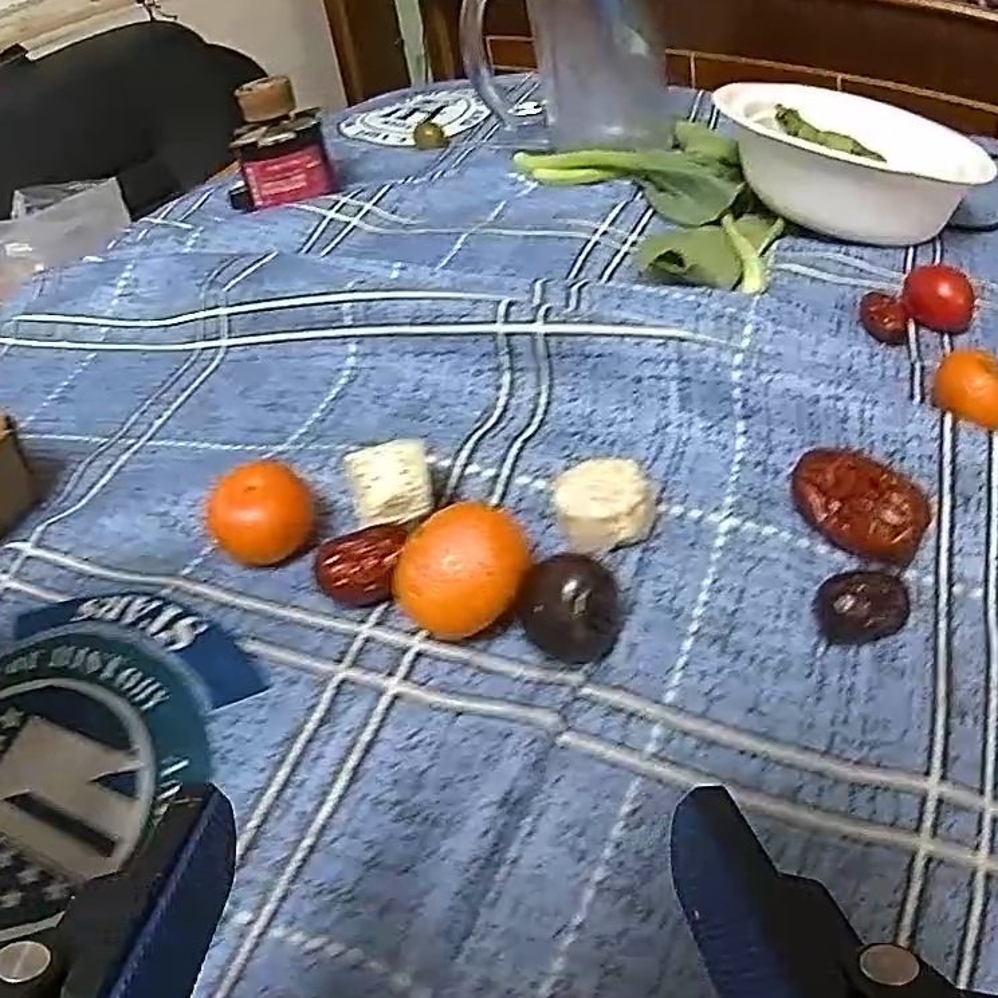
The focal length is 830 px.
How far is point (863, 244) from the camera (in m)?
0.345
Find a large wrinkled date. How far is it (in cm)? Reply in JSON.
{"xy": [845, 494], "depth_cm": 21.0}
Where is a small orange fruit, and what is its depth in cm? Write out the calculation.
Pixel: (458, 578)
Edges: (421, 627), (503, 511)
Span in pixels = √((503 - 421)² + (627 - 511)²) = 142 px
Real span ≈ 3.5 cm
Depth = focal length · real span / span in pixels = 830 · 3.5 / 142 = 20.5 cm
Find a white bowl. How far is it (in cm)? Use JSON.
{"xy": [898, 203], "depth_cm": 30.9}
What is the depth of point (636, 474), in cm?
23.0
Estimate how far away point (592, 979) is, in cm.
15.1
